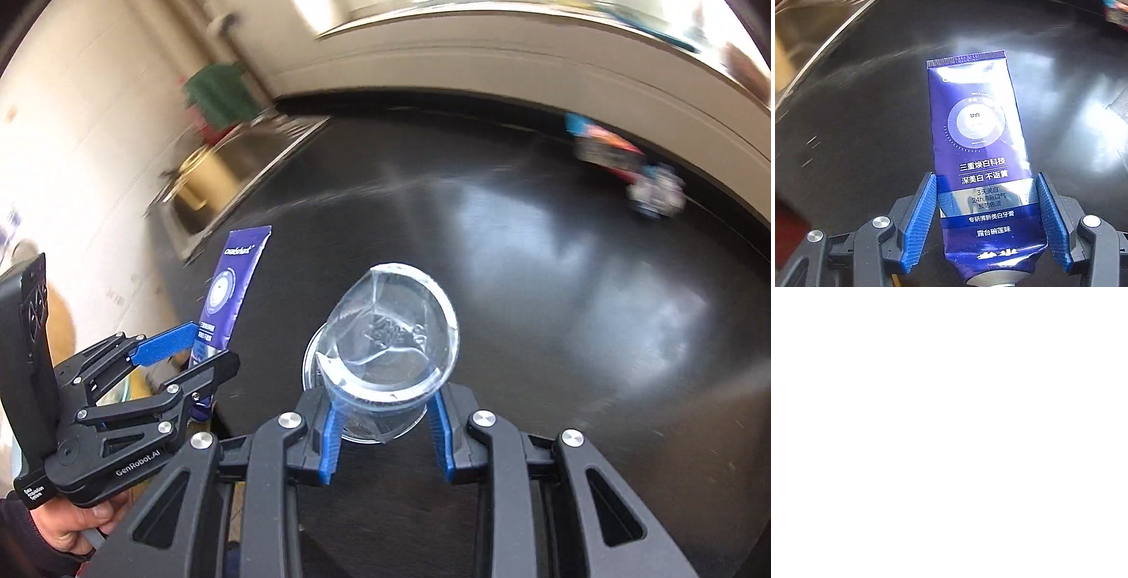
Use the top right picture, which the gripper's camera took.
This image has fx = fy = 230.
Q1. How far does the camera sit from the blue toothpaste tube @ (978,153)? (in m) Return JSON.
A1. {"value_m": 0.122}

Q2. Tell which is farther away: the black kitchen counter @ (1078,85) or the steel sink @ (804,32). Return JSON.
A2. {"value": "steel sink"}

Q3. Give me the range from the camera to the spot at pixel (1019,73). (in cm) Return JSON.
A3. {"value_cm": 28.8}

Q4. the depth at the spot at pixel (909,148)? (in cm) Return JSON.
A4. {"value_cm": 25.4}

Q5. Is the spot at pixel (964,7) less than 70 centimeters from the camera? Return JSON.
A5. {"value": true}

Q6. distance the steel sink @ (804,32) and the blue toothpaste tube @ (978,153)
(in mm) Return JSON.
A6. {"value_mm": 508}

